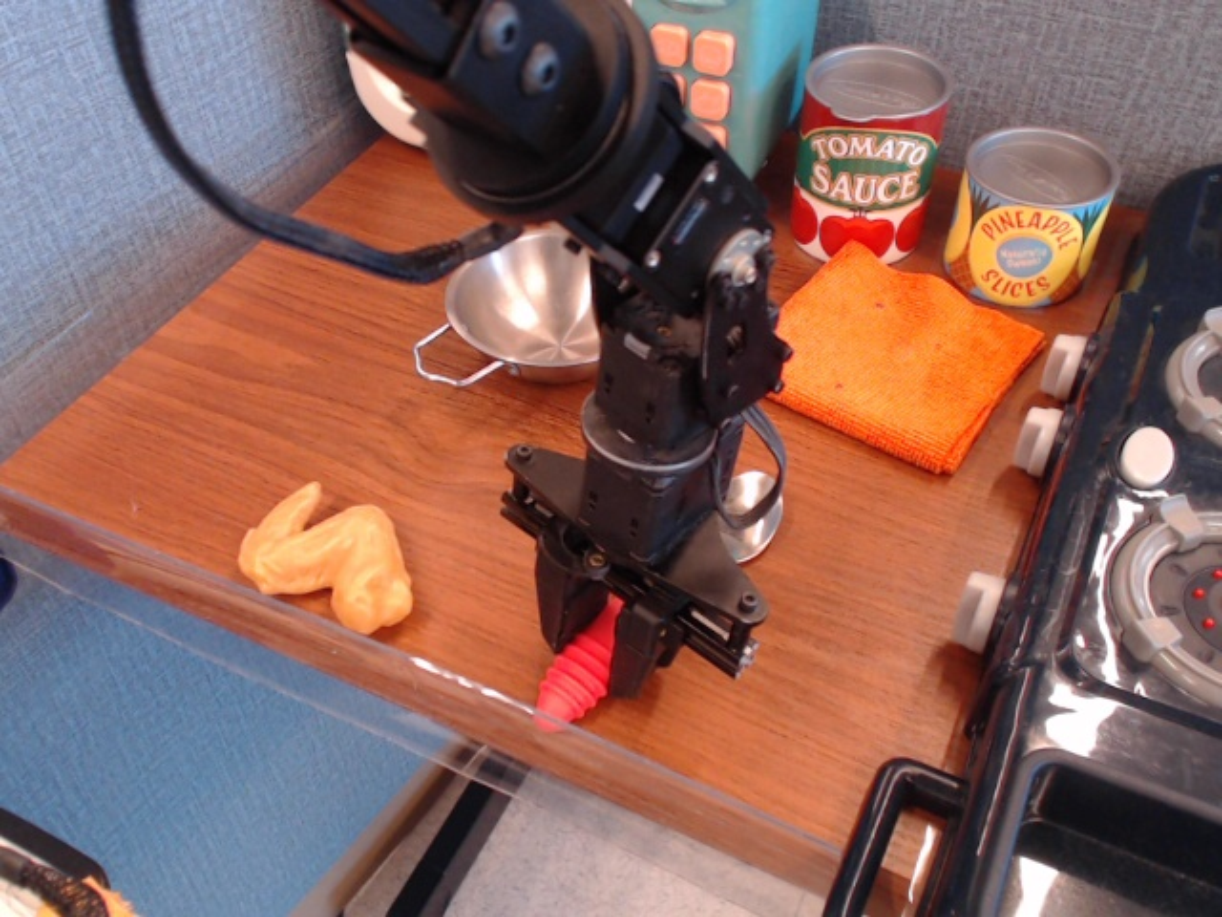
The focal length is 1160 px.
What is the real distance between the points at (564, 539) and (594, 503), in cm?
3.0
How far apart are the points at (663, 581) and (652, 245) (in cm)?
13.0
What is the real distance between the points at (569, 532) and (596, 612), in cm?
5.2
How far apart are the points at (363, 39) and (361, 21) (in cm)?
0.6
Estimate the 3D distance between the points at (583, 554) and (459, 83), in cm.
22.0
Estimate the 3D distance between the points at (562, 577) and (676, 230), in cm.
15.7
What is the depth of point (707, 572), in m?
0.36
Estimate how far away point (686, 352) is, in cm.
30.7
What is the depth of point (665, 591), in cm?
36.5
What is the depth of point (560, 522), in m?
0.38
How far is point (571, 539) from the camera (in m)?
0.38
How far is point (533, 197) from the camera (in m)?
0.22
